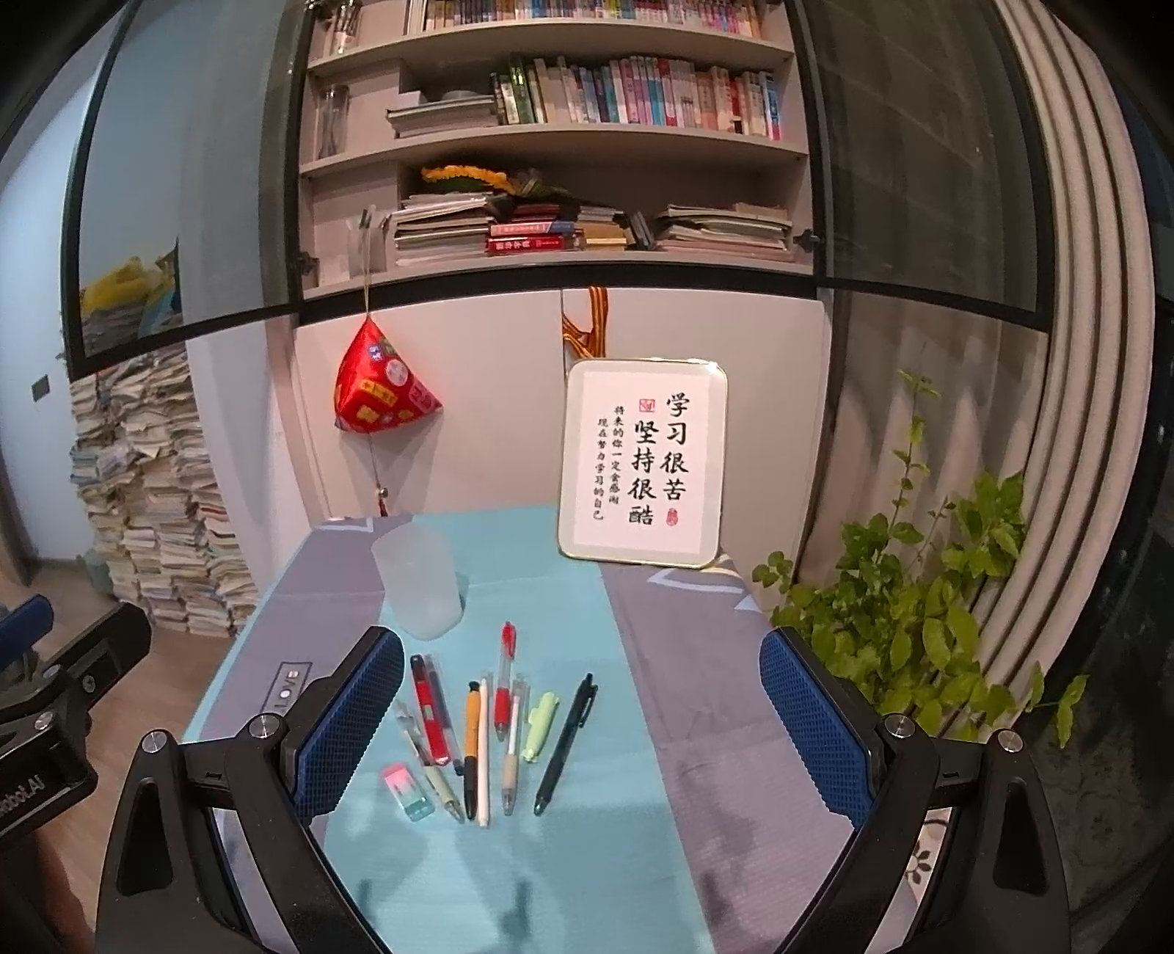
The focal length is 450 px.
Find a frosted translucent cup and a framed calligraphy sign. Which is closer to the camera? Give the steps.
Frosted translucent cup: pixel (419, 584), depth: about 39.7 cm
Framed calligraphy sign: pixel (643, 463), depth: about 52.2 cm
Depths: 39.7 < 52.2
Answer: frosted translucent cup
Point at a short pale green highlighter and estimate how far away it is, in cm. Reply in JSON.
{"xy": [540, 727], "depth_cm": 32.0}
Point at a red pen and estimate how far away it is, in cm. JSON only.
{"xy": [430, 709], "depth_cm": 33.6}
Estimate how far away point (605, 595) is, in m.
0.481
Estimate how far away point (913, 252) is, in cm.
49.8
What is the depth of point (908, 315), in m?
0.606
